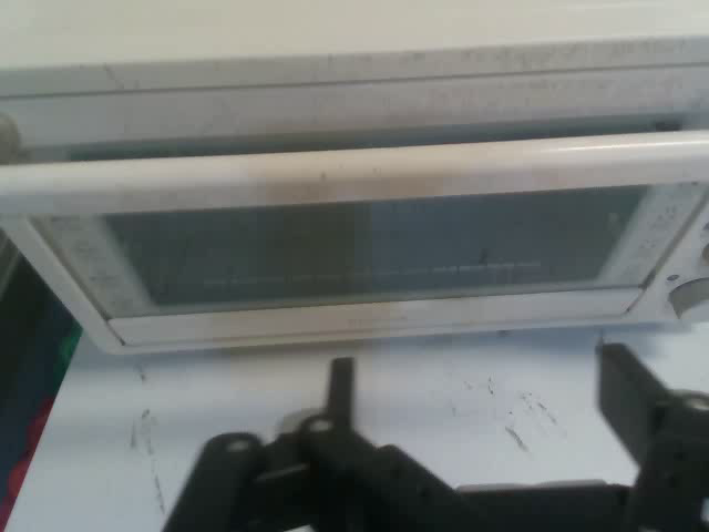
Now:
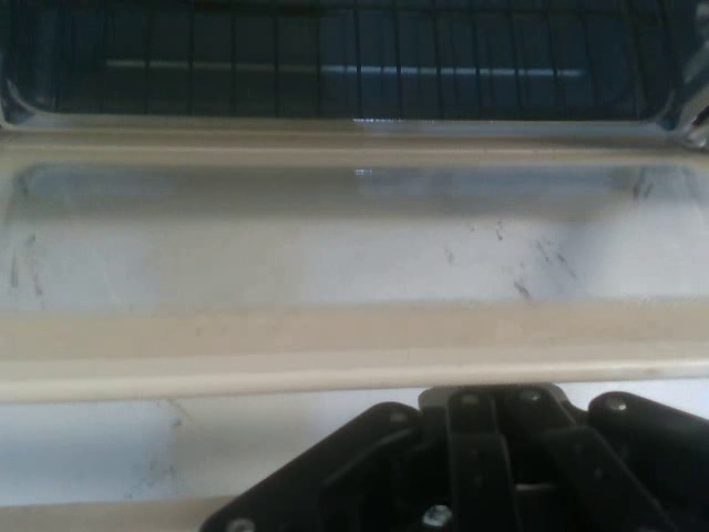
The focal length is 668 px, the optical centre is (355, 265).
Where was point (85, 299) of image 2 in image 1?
[183, 455]
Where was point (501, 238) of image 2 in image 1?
[492, 392]
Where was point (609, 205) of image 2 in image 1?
[577, 362]
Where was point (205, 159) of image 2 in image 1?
[267, 346]
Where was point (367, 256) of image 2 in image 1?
[389, 411]
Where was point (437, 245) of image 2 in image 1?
[442, 400]
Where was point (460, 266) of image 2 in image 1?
[461, 416]
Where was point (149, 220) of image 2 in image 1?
[228, 393]
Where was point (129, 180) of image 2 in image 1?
[214, 365]
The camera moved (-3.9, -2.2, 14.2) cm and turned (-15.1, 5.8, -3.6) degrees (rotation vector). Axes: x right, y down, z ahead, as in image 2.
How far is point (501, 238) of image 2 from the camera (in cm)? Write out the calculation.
Same point in image 1: (492, 392)
Lens distortion: small
With the camera's turn undone = (492, 392) rotated by (15.1, -5.8, 3.6) degrees = (418, 220)
Parallax in x = 418 - 501 = -83 px
Pixels from centre = 418 - 355 = 63 px
Depth = (focal length * move right - pixels from centre * move ahead) / parallax = (668 * (-3.9) - 63 * 14.2) / (-83) = (-2605.2 - 894.6) / (-83) = -3499.8 / (-83) = 42.2 cm
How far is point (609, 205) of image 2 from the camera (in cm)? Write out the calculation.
Same point in image 1: (577, 362)
Lens distortion: small
With the camera's turn undone = (577, 362) rotated by (15.1, -5.8, 3.6) degrees = (502, 196)
Parallax in x = 502 - 609 = -107 px
Pixels from centre = 502 - 355 = 147 px
Depth = (focal length * move right - pixels from centre * move ahead) / parallax = (668 * (-3.9) - 147 * 14.2) / (-107) = (-2605.2 - 2087.4) / (-107) = -4692.6 / (-107) = 43.9 cm
